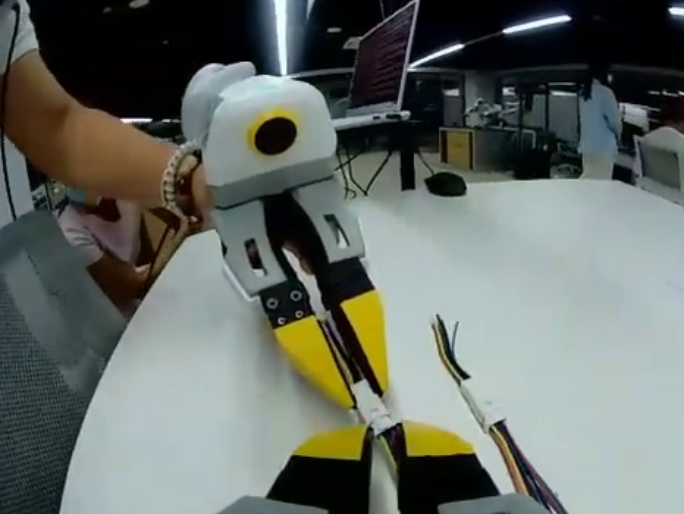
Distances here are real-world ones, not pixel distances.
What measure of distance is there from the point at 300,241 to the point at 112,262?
65.6 centimetres

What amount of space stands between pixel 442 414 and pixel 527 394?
0.053 metres

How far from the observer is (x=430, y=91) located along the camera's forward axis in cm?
518.3

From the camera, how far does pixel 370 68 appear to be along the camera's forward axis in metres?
0.628

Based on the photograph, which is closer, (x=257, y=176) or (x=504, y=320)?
(x=257, y=176)

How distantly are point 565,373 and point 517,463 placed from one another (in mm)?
77

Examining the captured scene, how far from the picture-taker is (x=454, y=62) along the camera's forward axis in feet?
15.836

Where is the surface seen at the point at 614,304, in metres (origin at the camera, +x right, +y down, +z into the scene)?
(0.234, 0.035, 0.188)

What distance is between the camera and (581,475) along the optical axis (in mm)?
84

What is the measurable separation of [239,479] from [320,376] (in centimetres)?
7.3

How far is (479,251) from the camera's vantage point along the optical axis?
12.26 inches

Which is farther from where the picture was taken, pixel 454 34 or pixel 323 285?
pixel 454 34

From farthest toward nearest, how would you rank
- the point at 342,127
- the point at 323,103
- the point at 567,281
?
the point at 342,127
the point at 567,281
the point at 323,103

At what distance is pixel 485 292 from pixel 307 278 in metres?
0.169

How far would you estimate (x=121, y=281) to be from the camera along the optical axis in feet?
1.979

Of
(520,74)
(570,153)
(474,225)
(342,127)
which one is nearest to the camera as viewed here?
(474,225)

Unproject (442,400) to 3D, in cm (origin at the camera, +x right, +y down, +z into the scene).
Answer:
(5.4, 7.9, 15.1)

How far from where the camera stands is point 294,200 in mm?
180

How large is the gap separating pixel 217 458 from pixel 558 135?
534.8 centimetres

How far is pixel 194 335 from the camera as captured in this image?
242 mm

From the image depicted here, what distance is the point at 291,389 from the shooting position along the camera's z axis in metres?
0.175

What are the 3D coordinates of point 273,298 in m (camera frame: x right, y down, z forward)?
(-0.033, 0.020, 0.147)

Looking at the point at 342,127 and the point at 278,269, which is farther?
the point at 342,127
